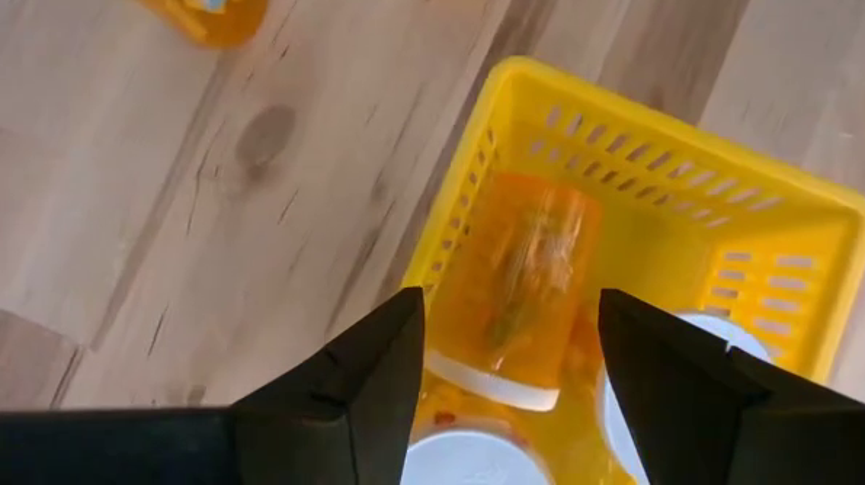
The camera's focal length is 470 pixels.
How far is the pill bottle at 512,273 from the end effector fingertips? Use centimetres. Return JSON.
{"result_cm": 3.9}
